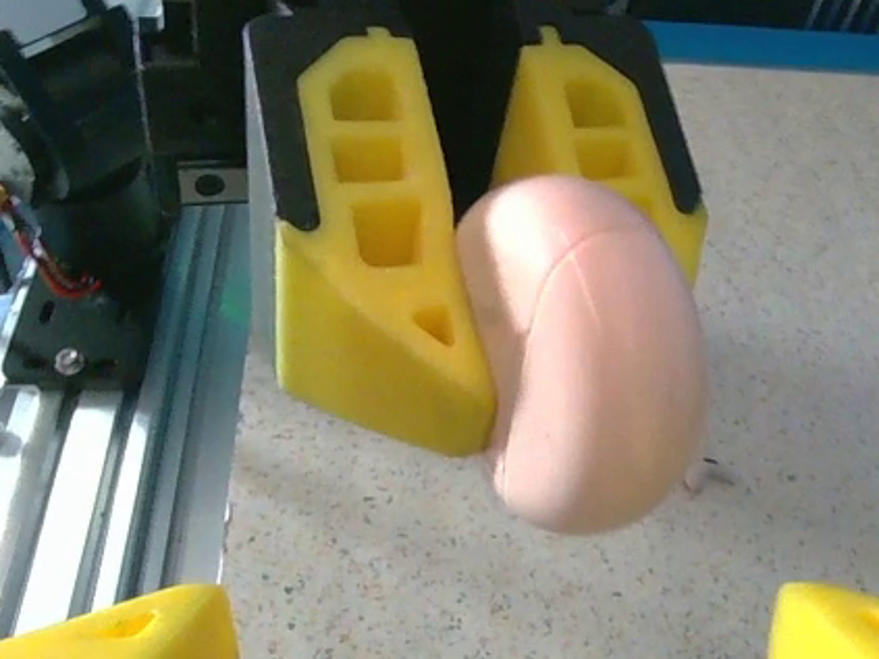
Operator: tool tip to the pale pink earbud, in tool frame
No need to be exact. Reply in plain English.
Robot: 1 centimeter right, 3 centimeters up and 2 centimeters forward in the gripper frame.
